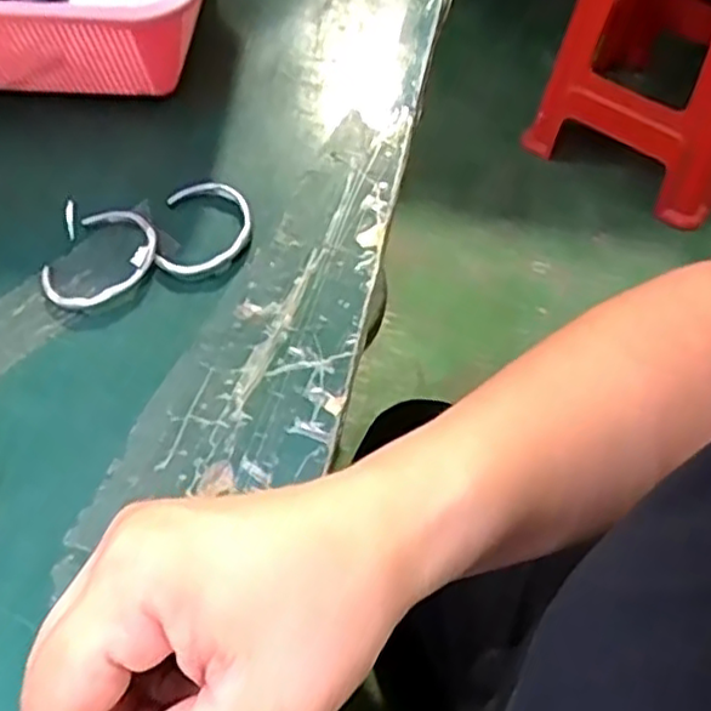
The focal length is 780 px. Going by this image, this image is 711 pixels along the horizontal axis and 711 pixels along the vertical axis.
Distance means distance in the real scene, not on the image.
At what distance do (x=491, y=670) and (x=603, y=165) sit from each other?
1210mm

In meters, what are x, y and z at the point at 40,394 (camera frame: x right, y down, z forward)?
(-0.155, 0.019, 0.386)

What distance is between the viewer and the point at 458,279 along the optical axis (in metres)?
1.303

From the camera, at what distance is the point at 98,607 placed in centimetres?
18.1

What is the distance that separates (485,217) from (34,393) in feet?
3.784

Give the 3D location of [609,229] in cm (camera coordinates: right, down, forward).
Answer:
(46.0, -22.7, 139.7)

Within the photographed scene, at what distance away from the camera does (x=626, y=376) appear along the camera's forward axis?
278 mm

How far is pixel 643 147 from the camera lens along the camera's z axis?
4.352 ft

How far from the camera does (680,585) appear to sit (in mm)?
191

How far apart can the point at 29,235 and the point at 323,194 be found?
17.0 cm

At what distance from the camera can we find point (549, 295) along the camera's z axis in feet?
4.247

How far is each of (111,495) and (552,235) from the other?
1.206m

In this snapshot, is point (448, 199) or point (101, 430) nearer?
point (101, 430)

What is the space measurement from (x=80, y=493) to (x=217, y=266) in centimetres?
14.1

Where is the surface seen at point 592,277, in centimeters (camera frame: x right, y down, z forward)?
(39.7, -13.1, 129.3)

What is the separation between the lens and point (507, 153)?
59.45 inches

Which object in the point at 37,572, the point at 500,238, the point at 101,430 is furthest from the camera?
the point at 500,238

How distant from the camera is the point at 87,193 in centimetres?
46.4

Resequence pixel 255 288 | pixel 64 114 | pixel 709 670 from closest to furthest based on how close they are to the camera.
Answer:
pixel 709 670
pixel 255 288
pixel 64 114

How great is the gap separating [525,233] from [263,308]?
108.9 centimetres

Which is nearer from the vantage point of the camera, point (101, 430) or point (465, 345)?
point (101, 430)

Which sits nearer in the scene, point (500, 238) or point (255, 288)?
point (255, 288)

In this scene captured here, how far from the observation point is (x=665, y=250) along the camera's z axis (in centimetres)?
131.3
